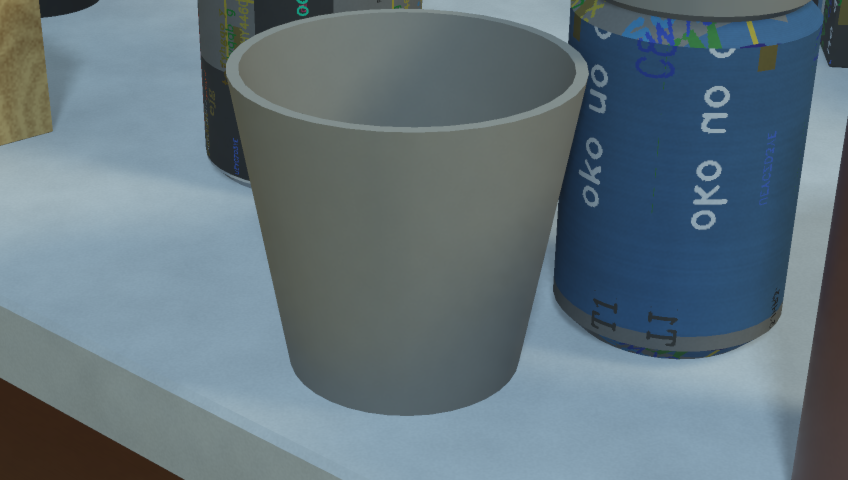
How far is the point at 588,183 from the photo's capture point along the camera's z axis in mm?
373

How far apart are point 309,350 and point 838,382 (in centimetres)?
13.0

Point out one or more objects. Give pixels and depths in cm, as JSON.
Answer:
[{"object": "cup", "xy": [405, 209], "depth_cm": 32.5}]

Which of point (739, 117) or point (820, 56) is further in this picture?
point (820, 56)

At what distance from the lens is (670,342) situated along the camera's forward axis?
0.38m

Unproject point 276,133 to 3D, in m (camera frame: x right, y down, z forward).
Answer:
(-0.033, -0.024, 0.326)

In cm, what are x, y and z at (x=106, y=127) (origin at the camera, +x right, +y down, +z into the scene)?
(-11.6, -4.1, 52.7)

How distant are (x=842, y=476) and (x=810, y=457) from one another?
1.3cm

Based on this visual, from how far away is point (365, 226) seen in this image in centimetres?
32.9

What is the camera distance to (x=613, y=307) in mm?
380

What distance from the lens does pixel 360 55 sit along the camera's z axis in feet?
1.28

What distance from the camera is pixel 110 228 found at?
0.45 meters

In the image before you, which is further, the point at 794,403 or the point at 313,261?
the point at 794,403

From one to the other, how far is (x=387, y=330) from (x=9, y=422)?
1.21 meters

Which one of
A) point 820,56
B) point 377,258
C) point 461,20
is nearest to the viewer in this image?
point 377,258

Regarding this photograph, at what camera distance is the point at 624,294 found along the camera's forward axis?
377 millimetres

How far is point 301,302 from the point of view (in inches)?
13.91

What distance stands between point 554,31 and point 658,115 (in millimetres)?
287
